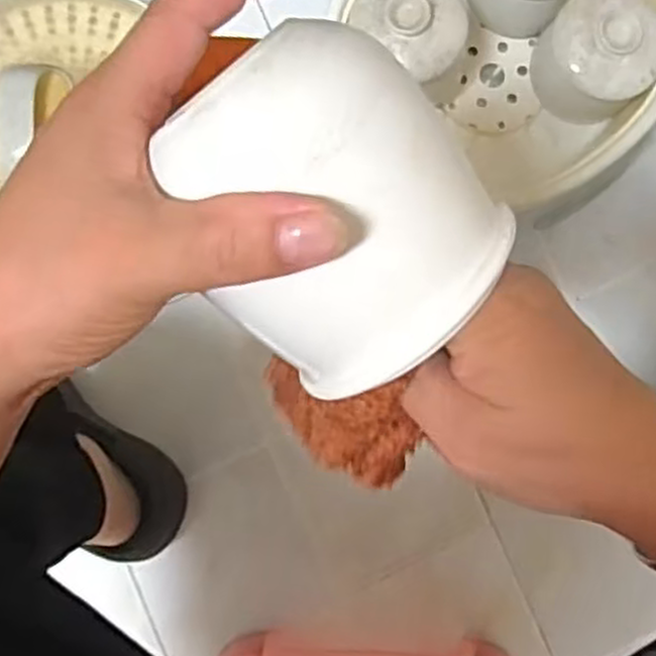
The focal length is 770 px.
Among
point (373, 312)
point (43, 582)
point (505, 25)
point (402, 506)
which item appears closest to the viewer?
point (373, 312)

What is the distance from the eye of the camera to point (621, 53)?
0.534 m

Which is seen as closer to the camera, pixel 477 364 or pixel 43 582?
pixel 477 364

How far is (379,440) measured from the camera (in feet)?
0.912

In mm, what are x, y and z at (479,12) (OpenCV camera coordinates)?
(130, -272, 635)

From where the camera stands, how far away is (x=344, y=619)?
0.711 meters

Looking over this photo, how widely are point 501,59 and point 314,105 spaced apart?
510mm

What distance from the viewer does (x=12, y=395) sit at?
227mm

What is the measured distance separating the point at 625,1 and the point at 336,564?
530 mm

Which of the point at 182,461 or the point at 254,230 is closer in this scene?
the point at 254,230

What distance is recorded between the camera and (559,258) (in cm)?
71.3

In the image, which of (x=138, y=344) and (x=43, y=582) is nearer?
(x=43, y=582)

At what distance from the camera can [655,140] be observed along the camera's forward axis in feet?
2.279

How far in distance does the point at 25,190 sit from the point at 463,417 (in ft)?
0.447

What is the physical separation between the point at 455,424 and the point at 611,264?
1.777 ft

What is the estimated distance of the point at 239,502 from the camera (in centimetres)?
74.1

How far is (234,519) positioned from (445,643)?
0.217m

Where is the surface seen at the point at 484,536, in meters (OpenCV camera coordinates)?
(0.144, 0.189, 0.718)

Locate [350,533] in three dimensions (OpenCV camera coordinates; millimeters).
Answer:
(23, 180, 717)

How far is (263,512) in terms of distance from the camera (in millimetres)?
736

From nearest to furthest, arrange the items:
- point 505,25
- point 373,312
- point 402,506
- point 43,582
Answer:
1. point 373,312
2. point 43,582
3. point 505,25
4. point 402,506

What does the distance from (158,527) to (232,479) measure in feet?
0.253

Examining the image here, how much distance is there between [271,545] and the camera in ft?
2.404
